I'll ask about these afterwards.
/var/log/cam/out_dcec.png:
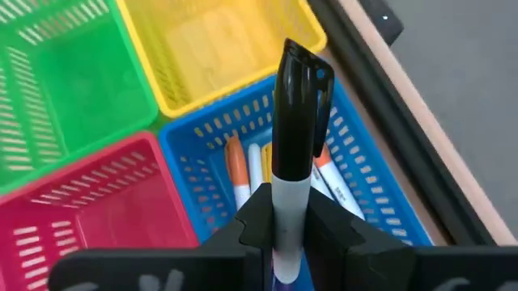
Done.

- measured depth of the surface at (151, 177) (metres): 0.209
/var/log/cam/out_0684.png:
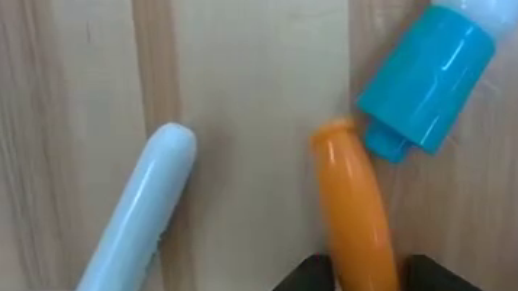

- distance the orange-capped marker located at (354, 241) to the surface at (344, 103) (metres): 0.025
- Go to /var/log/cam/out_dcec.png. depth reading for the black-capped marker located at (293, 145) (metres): 0.073
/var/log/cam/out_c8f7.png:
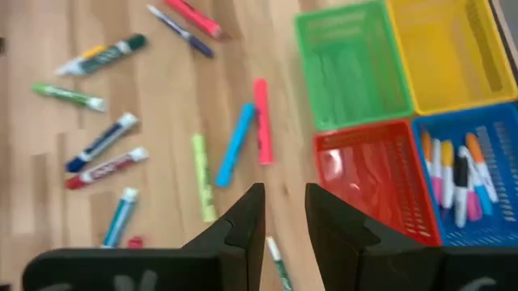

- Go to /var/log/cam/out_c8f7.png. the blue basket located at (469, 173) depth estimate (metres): 0.323
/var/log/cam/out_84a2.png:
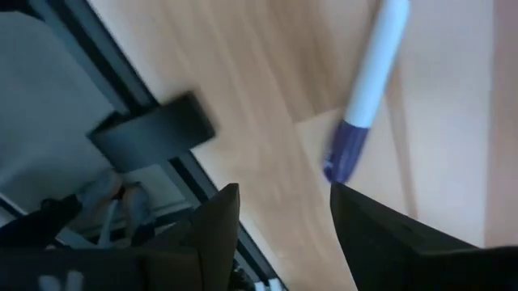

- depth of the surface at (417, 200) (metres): 0.151
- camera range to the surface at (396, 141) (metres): 0.130
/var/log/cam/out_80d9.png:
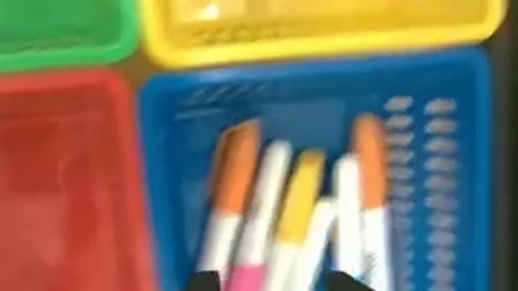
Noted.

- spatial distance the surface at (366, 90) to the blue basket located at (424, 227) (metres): 0.058
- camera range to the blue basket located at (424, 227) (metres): 0.220
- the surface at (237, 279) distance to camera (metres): 0.222
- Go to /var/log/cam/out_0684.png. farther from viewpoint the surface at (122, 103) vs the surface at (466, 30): surface at (122, 103)
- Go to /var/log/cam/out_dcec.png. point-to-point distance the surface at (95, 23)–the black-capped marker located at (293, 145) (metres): 0.251
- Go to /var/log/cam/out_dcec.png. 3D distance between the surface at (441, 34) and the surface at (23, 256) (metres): 1.440
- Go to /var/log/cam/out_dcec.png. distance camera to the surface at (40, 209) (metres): 0.176
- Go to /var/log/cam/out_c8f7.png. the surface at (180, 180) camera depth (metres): 0.368
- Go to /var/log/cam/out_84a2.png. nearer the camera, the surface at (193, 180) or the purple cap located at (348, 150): purple cap located at (348, 150)
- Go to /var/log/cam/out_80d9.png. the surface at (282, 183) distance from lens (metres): 0.229
